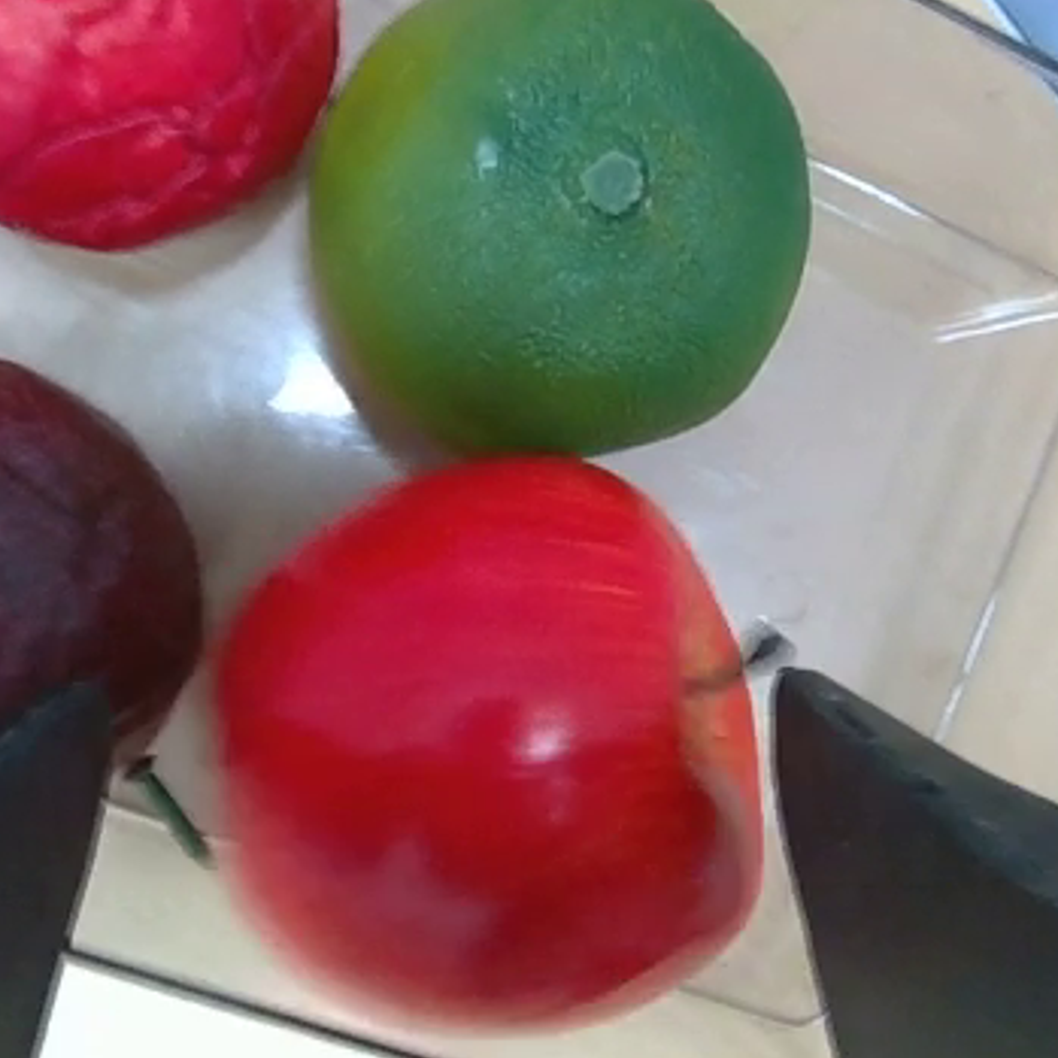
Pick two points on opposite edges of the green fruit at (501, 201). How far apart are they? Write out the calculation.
Physical size ≈ 6.9 cm
Edge pixels: (312, 205), (809, 195)
Apparent size = √((809 − 312)² + (205 − 195)²) = 497 px
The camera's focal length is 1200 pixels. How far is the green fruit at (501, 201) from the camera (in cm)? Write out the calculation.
Depth = focal length × physical size ÷ apparent size = 1200 × 6.9 ÷ 497 = 16.7 cm
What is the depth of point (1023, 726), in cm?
23.7
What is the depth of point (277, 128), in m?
0.16
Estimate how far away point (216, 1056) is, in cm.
21.1
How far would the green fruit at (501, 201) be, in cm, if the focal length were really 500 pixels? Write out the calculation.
Depth = focal length × physical size ÷ apparent size = 500 × 6.9 ÷ 497 = 6.9 cm
